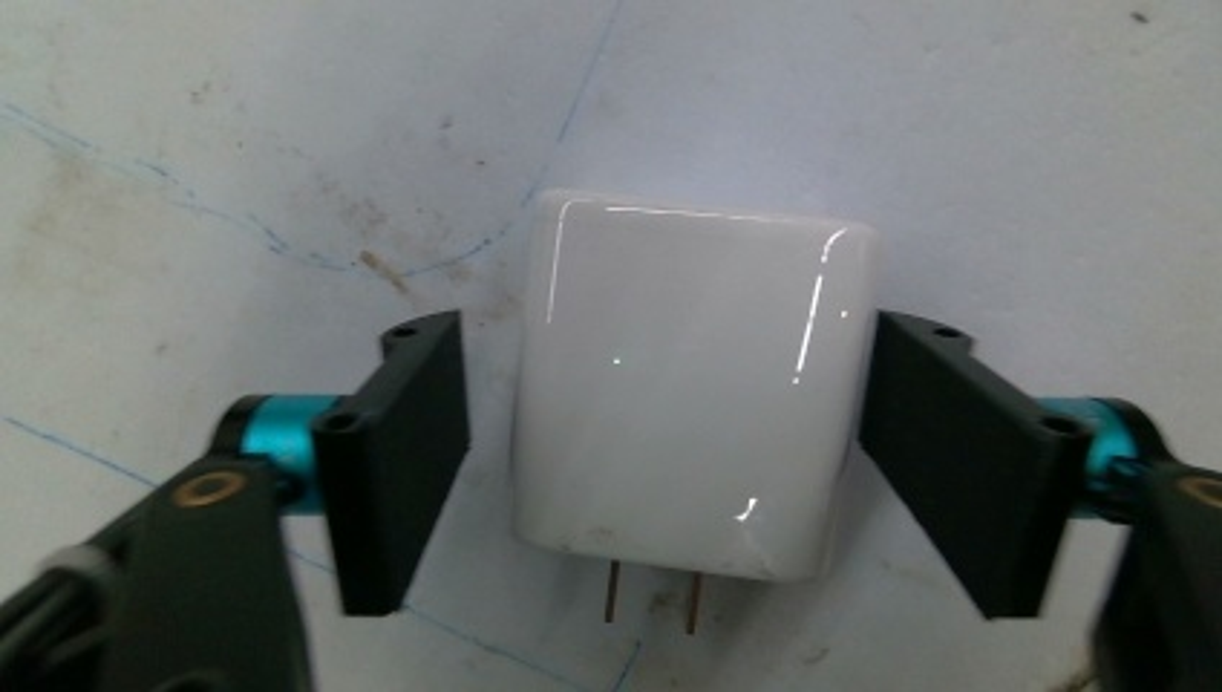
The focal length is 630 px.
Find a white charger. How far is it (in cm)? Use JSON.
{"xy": [701, 307], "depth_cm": 8.7}
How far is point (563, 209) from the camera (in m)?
0.087
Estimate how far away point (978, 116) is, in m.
0.101
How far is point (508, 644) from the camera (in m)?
0.116
